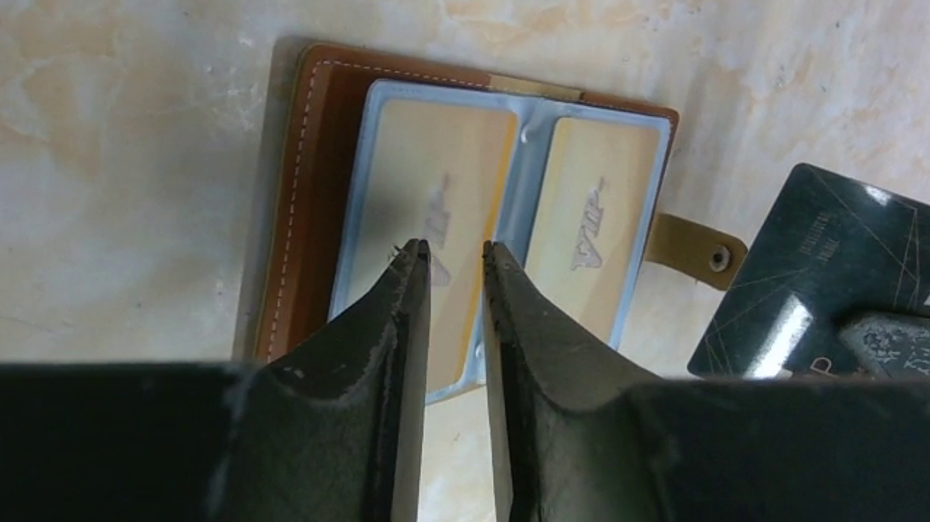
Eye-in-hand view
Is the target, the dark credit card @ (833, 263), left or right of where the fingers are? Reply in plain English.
Should be right.
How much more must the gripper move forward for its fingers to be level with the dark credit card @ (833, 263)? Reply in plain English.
Estimated 0.026 m.
